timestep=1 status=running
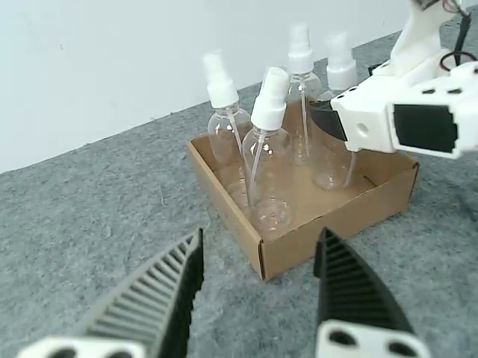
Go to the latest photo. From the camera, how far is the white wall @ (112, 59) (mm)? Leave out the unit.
402
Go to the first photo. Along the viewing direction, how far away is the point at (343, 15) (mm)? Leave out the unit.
501
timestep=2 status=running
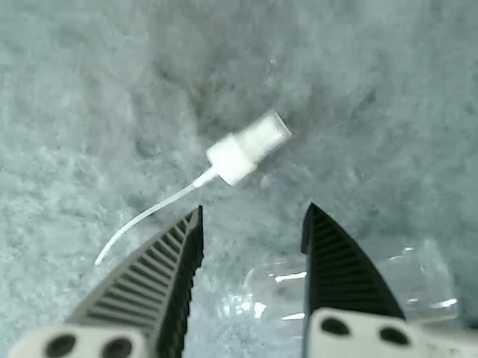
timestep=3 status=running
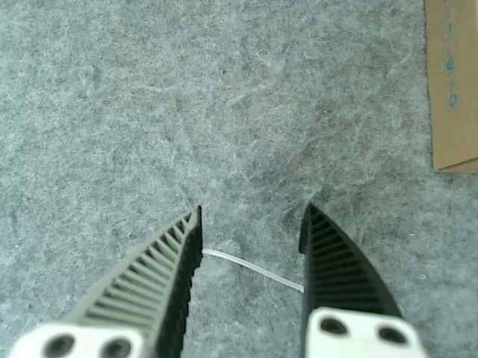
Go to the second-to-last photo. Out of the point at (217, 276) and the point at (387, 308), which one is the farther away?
point at (217, 276)
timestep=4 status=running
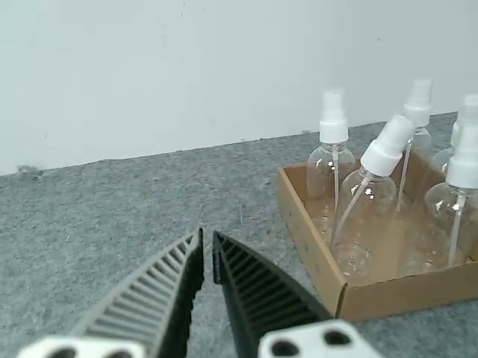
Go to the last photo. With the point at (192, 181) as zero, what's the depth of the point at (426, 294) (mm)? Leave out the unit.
-154
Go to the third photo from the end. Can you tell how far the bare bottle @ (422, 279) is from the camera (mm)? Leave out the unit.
177
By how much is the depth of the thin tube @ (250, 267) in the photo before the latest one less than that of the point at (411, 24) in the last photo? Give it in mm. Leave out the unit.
238
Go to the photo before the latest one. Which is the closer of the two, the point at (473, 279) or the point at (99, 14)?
point at (473, 279)
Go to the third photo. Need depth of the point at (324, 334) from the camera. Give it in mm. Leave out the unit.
74
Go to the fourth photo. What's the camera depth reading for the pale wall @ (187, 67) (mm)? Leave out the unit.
419
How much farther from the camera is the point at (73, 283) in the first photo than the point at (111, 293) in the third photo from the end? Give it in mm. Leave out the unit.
185
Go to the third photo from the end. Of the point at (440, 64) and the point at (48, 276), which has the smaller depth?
point at (440, 64)
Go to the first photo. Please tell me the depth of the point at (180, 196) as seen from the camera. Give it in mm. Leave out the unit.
323
